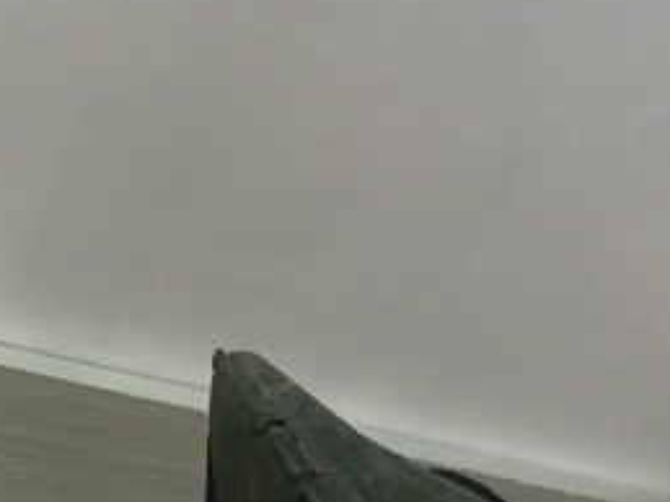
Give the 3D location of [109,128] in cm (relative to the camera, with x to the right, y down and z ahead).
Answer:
(-10.8, -5.9, 52.9)

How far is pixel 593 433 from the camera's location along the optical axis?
76.8 cm

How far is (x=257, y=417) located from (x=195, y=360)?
55.1 cm

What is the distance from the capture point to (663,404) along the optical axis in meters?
0.756

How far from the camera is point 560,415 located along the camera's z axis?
2.463 feet

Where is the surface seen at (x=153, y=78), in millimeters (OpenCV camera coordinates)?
(-84, -80, 515)

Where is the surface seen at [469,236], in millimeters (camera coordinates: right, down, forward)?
(66, -8, 622)

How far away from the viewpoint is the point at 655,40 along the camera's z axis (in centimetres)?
55.1

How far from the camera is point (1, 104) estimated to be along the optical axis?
0.507 meters

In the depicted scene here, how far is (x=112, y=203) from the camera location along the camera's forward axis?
56.4 cm

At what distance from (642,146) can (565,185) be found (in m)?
0.039

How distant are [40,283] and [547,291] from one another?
279mm

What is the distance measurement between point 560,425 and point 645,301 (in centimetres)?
11.4

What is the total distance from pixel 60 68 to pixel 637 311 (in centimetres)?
36.2

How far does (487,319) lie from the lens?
673mm

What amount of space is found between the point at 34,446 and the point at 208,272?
0.433 ft

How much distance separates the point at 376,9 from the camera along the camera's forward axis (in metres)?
0.511

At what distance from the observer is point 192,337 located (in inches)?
25.47
